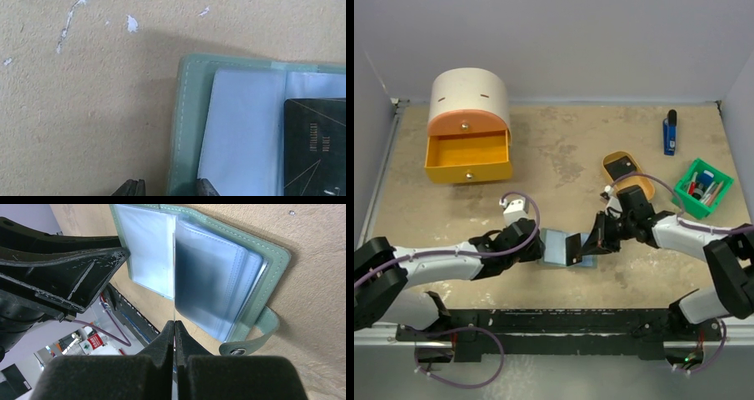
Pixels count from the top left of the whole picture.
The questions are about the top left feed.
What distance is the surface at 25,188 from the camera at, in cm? 14.5 centimetres or so.
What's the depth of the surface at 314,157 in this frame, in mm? It's 175 millimetres away.
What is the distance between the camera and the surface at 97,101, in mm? Estimated at 154 millimetres.
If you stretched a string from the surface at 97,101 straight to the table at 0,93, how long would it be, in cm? It's about 3.8 centimetres.
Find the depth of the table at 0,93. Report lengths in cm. Maybe 14.0 centimetres.
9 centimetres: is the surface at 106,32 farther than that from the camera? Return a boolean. true
